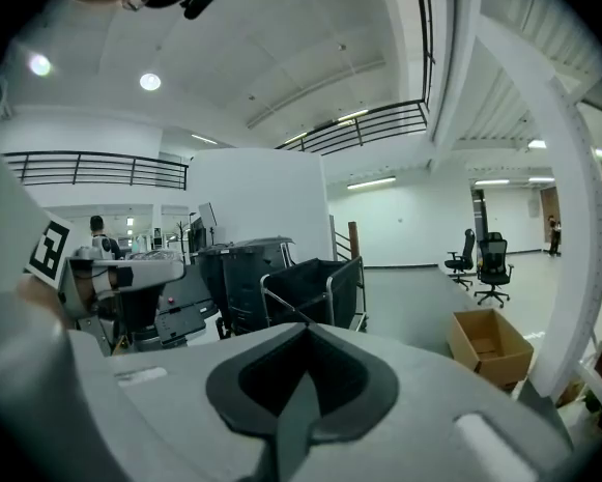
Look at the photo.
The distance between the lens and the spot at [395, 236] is 3.65 m.
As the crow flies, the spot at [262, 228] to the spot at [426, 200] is 3.84 m.
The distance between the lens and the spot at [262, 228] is 2.15 m.
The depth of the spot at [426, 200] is 3.17 m.
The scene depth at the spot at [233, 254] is 1.24 m.
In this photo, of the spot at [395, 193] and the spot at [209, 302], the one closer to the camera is the spot at [209, 302].
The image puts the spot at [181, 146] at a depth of 4.35 m.
